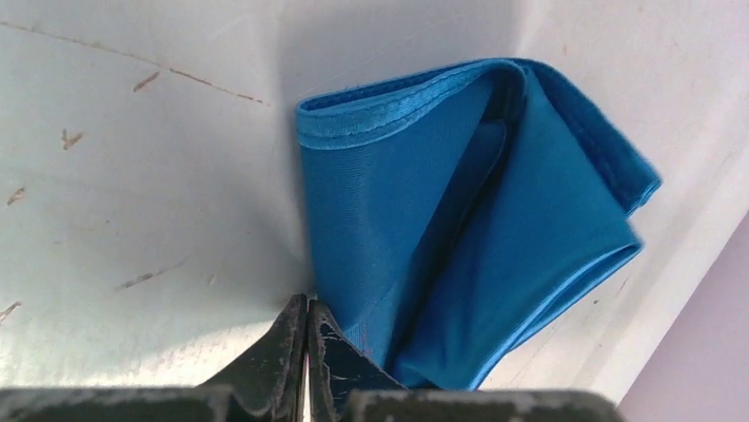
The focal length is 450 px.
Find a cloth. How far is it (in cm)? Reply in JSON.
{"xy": [479, 181], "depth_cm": 16.1}
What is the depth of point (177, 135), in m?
0.103
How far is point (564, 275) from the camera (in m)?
0.129
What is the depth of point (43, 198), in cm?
9.3
